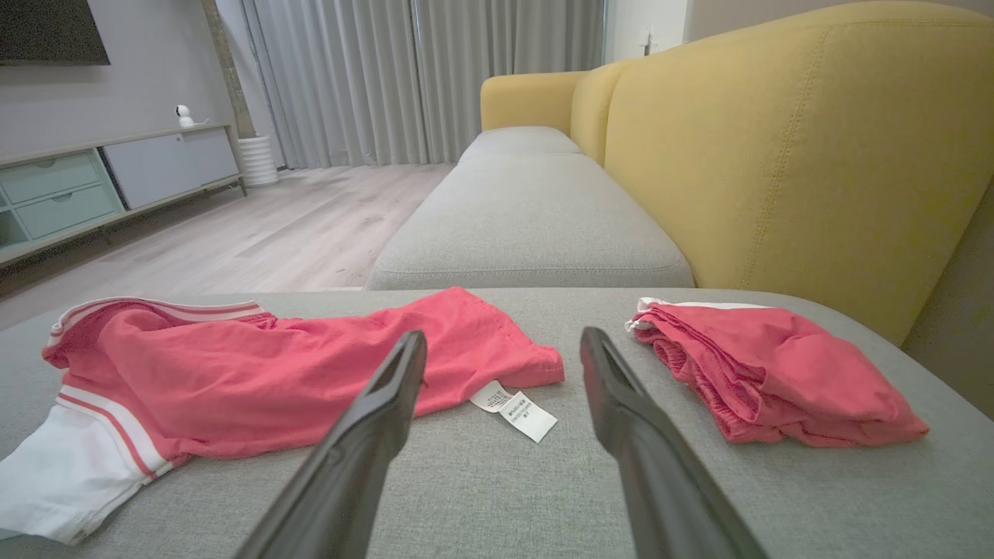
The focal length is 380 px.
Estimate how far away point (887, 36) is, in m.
0.395
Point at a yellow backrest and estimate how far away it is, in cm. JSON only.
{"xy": [798, 150], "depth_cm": 45.4}
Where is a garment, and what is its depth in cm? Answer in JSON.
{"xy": [226, 381], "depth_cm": 24.6}
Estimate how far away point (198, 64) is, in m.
2.690
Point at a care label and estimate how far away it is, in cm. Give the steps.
Pixel: (526, 416)
Endpoints: (482, 389), (548, 429)
Span in pixels = √((548 - 482)² + (429 - 389)²) = 77 px
Actual span ≈ 5.8 cm
Distance from the camera = focal length × actual span / span in pixels = 380 × 5.8 / 77 = 28.6 cm
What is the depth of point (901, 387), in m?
0.298
